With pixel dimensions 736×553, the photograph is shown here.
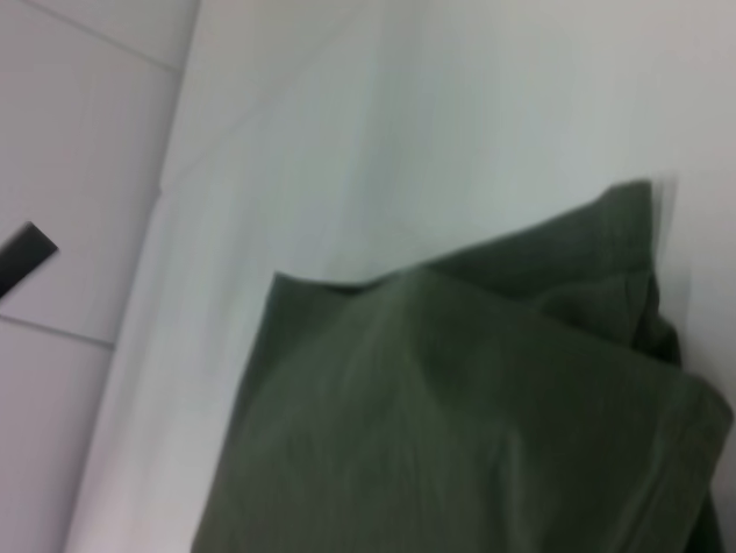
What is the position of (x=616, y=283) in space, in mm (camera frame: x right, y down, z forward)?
(90, 3, 256)

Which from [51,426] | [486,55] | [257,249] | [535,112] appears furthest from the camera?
[51,426]

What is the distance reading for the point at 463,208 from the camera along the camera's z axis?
0.360 metres

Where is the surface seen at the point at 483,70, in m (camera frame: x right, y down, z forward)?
(0.062, -0.112, 0.384)

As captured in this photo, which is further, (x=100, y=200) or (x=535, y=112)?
(x=100, y=200)

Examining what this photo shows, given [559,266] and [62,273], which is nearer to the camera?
[559,266]

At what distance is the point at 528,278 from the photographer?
0.294 m

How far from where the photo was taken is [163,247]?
854 millimetres

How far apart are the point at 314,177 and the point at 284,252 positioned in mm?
61

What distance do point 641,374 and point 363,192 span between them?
0.262 meters

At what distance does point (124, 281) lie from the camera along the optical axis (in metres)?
0.941

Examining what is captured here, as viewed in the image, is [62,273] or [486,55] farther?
[62,273]

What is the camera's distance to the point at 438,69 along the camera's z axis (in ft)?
1.388

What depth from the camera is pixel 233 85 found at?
0.797 m

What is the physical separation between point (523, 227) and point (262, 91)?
1.482 feet

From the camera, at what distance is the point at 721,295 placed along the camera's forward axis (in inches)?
8.92

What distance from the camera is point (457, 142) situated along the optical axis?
38.3cm

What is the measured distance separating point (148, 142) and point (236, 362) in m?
0.550

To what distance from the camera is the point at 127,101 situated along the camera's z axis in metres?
0.985

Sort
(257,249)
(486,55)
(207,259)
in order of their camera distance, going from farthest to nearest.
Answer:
(207,259) > (257,249) > (486,55)

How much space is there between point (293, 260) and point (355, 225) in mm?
82

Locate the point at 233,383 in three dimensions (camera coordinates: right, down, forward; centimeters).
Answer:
(-10.3, 8.2, 54.1)
